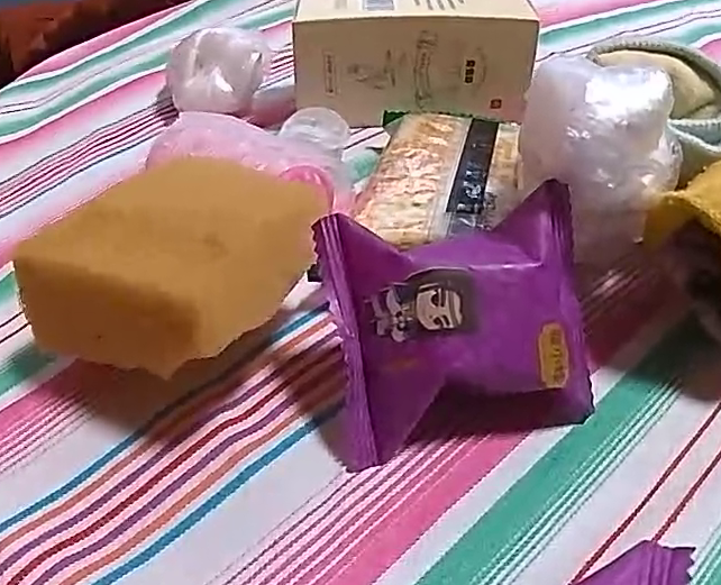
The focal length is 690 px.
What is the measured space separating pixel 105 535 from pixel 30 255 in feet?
0.236

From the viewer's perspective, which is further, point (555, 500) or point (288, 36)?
point (288, 36)

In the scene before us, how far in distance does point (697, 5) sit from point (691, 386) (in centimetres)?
43.4

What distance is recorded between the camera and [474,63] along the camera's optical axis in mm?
274

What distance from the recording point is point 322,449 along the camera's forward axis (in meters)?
0.158

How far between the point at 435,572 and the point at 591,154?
101 mm

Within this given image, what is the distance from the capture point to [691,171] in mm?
171

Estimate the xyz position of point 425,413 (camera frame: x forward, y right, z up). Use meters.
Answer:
(0.164, 0.015, -0.029)

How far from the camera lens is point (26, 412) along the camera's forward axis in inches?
6.90

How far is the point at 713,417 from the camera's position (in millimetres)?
158

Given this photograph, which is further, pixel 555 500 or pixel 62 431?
pixel 62 431

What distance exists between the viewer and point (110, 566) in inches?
5.36

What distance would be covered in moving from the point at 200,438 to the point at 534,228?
93 millimetres

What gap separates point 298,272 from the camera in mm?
169

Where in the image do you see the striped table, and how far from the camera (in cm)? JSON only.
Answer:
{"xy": [52, 514], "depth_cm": 14.8}

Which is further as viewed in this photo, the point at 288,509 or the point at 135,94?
the point at 135,94

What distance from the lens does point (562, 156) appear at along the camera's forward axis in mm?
158

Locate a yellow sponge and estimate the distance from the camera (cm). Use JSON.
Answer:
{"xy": [164, 262], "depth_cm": 15.2}

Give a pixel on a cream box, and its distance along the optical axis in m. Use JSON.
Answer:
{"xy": [417, 48], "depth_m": 0.269}

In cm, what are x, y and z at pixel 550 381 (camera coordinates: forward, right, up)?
(15.2, 4.3, -2.0)
